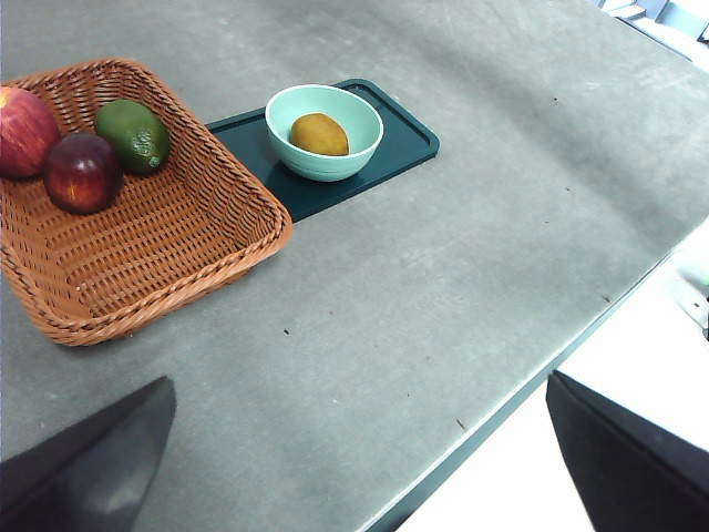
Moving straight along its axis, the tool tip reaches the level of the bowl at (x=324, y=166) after 40.1 cm.
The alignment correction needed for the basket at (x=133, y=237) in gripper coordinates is 20.1 cm to the left and 6.0 cm down.
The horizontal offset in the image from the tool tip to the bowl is 4.0 cm to the left.
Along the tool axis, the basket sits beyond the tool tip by 31.7 cm.
